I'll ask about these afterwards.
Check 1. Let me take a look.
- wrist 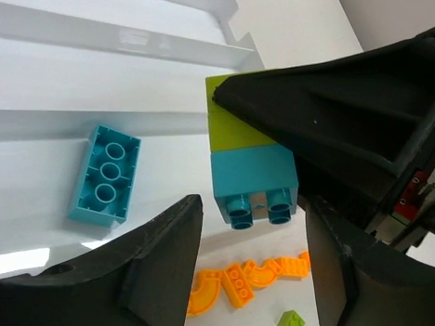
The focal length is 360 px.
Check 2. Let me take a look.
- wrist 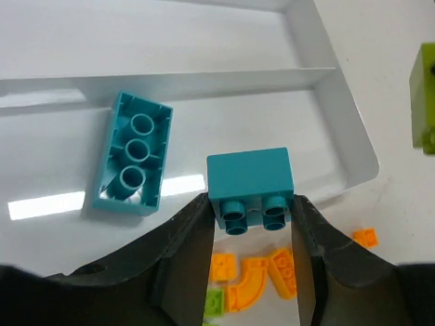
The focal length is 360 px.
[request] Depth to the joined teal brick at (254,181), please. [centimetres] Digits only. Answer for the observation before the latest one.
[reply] 13.7
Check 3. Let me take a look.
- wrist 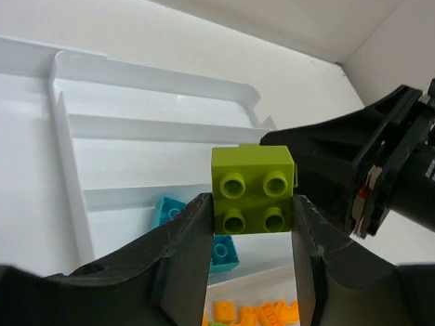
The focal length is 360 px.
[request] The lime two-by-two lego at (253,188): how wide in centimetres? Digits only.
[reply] 3.2
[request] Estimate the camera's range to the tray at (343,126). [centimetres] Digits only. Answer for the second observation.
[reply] 32.1
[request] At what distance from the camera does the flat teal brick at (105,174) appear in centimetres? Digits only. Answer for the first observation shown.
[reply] 24.6
